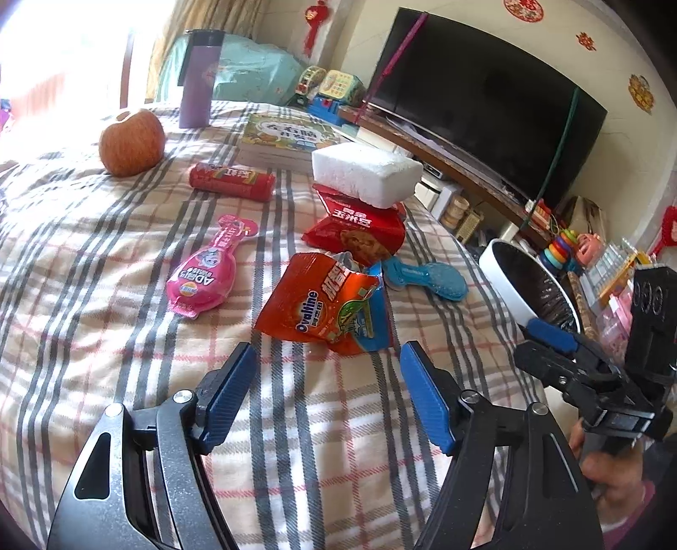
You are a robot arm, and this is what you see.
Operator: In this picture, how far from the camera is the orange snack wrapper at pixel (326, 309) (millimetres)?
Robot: 152 millimetres
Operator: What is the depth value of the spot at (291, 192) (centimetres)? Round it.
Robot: 28 centimetres
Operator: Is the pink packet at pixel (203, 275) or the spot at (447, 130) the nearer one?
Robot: The pink packet at pixel (203, 275)
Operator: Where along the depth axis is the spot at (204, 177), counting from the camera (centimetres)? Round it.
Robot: 23 centimetres
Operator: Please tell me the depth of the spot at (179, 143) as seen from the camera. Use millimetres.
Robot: 306 millimetres
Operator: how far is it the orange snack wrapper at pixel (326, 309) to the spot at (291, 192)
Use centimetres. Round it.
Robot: 18 centimetres
